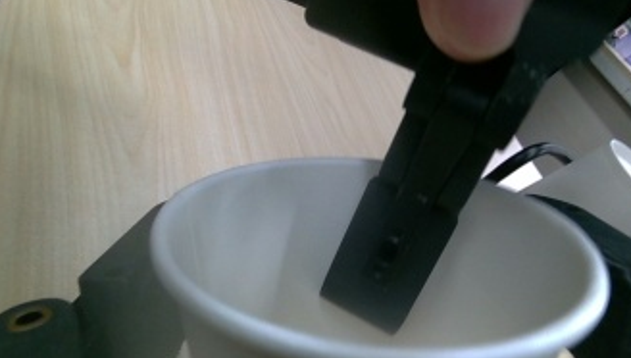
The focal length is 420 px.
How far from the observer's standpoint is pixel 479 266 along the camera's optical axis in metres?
0.09

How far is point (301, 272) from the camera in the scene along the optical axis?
0.332 feet

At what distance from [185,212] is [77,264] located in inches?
5.36

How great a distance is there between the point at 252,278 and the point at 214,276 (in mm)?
12

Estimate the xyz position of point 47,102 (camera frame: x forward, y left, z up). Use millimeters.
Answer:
(225, 142, 40)

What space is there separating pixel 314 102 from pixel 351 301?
29.1 centimetres

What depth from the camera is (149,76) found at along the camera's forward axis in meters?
0.28

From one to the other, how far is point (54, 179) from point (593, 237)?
21.6 centimetres

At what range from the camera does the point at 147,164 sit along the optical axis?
234 mm

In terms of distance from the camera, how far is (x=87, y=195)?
205 mm

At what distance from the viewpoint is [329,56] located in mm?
432

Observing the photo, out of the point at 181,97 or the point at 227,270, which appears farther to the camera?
the point at 181,97

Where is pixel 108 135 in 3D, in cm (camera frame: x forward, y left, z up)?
(23.2, 11.3, 2.4)

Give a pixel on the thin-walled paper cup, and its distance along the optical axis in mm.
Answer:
(289, 262), 100 mm

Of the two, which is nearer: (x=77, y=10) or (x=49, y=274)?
(x=49, y=274)

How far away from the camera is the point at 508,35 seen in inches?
2.40

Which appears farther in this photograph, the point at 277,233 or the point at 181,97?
the point at 181,97

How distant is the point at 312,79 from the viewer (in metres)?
0.39
